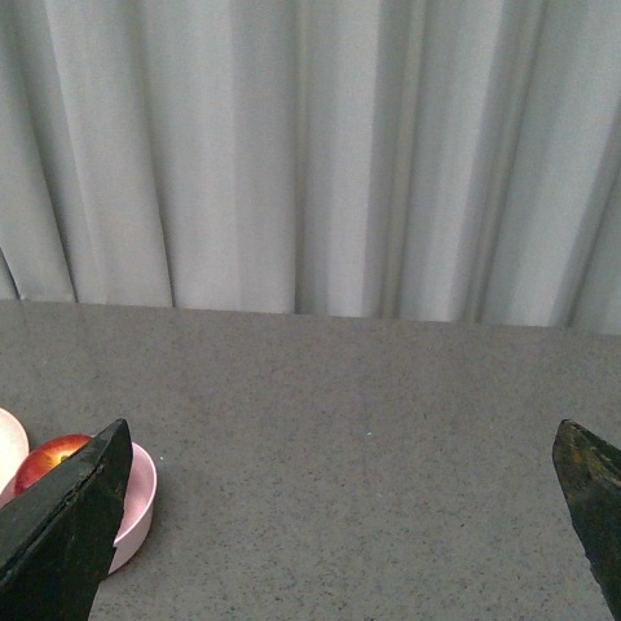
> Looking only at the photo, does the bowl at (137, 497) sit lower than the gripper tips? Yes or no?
Yes.
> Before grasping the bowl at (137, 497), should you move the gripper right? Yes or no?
No.
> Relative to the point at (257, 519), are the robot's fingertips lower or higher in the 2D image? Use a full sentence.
The robot's fingertips are higher in the 2D image.
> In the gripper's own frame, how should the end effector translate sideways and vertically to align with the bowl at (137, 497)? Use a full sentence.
The alignment correction needed for the bowl at (137, 497) in the tool frame is 0.134m left and 0.271m down.
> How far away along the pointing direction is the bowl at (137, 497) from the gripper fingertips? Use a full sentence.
The bowl at (137, 497) lies ahead of the gripper tips, along the gripper axis, by 0.215m.
